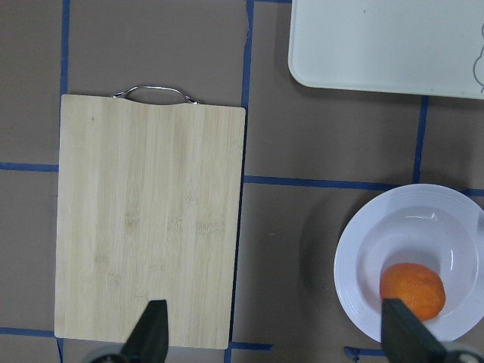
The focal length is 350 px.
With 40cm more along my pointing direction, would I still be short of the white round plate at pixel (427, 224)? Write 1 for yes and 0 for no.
0
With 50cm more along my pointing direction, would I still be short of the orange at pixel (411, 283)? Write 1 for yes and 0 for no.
0
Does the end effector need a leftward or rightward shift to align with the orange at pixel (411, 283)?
right
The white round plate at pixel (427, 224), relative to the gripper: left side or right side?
right
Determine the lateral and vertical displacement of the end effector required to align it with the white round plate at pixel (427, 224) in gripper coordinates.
23.6cm right, 3.6cm down
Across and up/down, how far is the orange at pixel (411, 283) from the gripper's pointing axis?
19.1cm right, 9.6cm down
